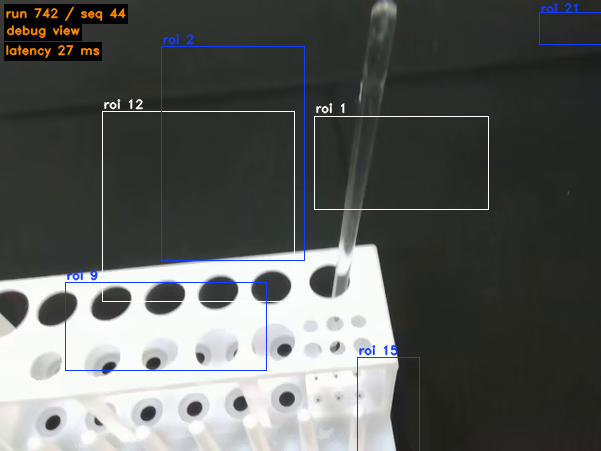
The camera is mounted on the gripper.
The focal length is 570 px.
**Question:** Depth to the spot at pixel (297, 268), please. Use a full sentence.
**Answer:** The spot at pixel (297, 268) appears at a camera distance of 12.3 in.

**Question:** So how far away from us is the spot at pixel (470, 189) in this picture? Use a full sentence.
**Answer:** The estimated depth of the spot at pixel (470, 189) from the camera is 17.7 in.

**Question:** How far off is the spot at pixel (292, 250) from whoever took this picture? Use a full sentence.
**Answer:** The range from the camera to the spot at pixel (292, 250) is 16.7 in.

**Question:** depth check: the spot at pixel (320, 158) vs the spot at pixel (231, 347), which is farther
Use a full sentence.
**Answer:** Comparing the spot at pixel (231, 347) and the spot at pixel (320, 158), the more distant object is the spot at pixel (320, 158).

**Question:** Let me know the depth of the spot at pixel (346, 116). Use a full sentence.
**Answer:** The photo places the spot at pixel (346, 116) at a depth of 19.9 in.

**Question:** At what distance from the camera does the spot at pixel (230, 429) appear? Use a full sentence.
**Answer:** In camera coordinates, the spot at pixel (230, 429) has a depth of 13.6 in.

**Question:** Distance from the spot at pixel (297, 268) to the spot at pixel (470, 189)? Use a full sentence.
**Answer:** The real-world distance between the spot at pixel (470, 189) and the spot at pixel (297, 268) is approximately 7.8 in.

